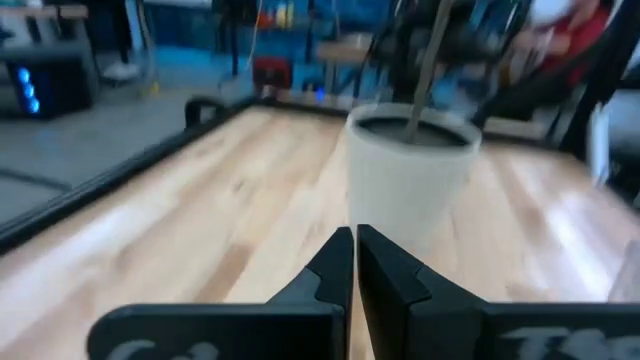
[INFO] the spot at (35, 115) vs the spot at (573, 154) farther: spot at (35, 115)
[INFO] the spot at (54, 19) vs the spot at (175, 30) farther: spot at (175, 30)
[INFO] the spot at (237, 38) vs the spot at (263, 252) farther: spot at (237, 38)
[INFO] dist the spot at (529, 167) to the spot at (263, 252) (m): 0.55
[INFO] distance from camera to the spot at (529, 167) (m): 0.63
